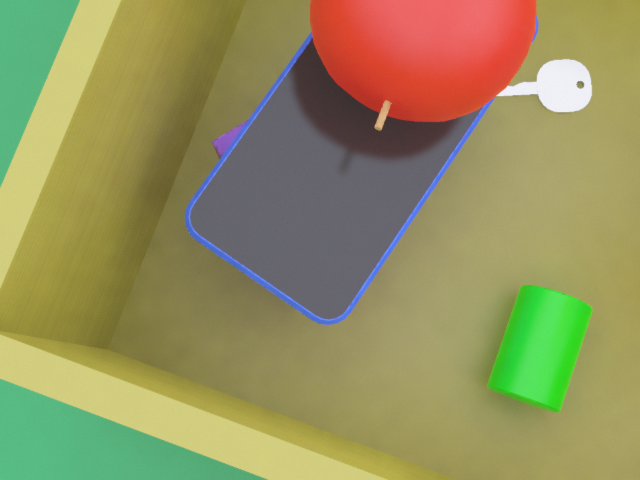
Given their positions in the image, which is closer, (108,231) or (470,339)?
(108,231)

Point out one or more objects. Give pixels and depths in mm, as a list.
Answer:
- key (557, 87): 454 mm
- phone (320, 189): 368 mm

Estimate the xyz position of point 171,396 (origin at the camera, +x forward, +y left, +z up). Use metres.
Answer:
(0.279, 0.043, -0.045)

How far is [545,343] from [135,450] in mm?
188

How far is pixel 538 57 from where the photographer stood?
18.10 inches

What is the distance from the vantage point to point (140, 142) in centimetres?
36.6

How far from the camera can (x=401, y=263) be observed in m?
0.445

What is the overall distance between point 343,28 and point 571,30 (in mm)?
189

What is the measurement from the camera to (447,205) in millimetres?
449

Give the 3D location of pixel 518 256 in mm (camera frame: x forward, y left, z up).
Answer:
(445, -92, -8)

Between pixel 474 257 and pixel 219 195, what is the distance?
13.8 cm

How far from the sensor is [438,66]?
1.011 feet

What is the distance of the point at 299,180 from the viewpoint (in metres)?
0.368

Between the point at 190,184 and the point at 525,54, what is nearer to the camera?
the point at 525,54

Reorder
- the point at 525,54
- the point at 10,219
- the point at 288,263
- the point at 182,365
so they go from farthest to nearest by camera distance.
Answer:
the point at 182,365
the point at 288,263
the point at 525,54
the point at 10,219

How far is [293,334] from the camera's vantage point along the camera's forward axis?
43.9 cm

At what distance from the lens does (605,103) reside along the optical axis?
0.457 metres

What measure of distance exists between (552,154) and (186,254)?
0.177 meters
